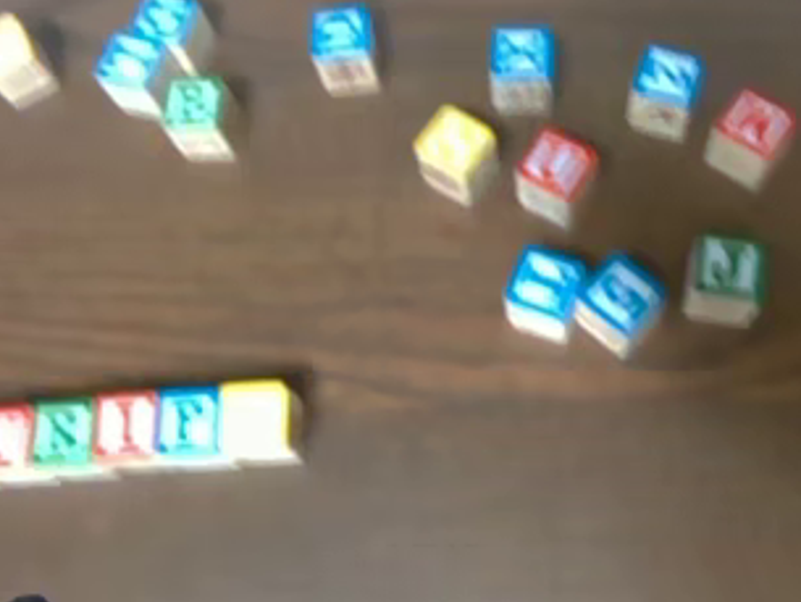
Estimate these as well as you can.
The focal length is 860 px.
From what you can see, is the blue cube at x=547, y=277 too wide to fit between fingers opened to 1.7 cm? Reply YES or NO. YES
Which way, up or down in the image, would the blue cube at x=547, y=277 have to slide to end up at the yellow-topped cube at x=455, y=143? up
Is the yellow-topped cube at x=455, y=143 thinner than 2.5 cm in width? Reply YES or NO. NO
